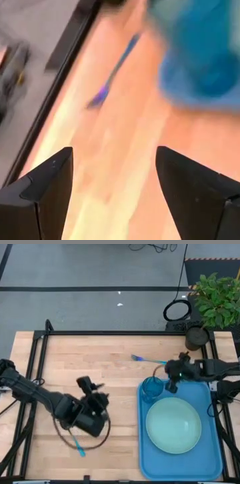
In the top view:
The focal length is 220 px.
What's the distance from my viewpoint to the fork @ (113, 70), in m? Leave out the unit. 0.478
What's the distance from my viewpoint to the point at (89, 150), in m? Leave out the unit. 0.412
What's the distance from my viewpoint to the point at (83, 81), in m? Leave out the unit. 0.516
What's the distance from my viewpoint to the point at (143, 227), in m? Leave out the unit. 0.304
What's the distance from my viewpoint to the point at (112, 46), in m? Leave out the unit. 0.517
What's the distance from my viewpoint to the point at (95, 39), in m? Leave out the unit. 0.566
